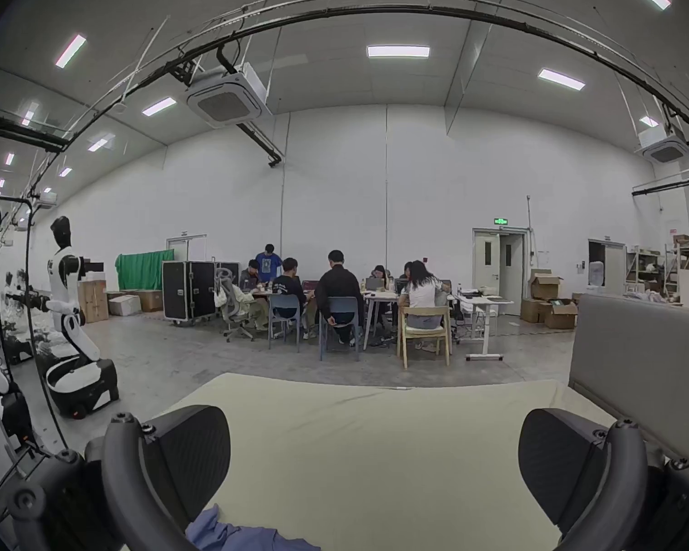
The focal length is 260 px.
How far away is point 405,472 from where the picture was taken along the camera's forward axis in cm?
62.3

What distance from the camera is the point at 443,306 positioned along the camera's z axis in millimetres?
2797

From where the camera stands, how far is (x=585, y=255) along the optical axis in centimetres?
497.8

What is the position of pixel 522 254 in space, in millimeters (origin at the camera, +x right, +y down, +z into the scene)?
(4438, -585, 5449)

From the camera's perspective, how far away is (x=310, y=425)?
919mm

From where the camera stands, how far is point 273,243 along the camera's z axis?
250.35 inches

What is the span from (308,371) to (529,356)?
2859 millimetres

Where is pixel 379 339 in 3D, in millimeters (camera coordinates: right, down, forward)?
(529, 996, 3901)

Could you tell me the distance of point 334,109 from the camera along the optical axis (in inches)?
238.35

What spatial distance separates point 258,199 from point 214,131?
3.13 m

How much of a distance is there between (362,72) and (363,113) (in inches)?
52.65

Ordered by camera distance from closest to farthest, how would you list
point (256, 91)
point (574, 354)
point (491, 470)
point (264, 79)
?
point (491, 470)
point (574, 354)
point (256, 91)
point (264, 79)

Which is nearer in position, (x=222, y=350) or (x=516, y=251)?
(x=222, y=350)

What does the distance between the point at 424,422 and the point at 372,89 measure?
6.74 m

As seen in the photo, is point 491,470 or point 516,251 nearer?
point 491,470

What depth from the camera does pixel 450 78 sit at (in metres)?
4.46

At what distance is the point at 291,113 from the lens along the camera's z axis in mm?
6257

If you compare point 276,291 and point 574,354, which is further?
point 276,291

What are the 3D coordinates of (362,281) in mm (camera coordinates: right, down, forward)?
(317, 110, 4472)

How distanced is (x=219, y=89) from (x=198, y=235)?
517.2cm

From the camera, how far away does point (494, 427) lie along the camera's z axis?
0.78 metres

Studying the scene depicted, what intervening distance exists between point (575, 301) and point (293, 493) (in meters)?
7.21

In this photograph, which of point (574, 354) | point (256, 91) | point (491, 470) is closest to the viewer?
point (491, 470)
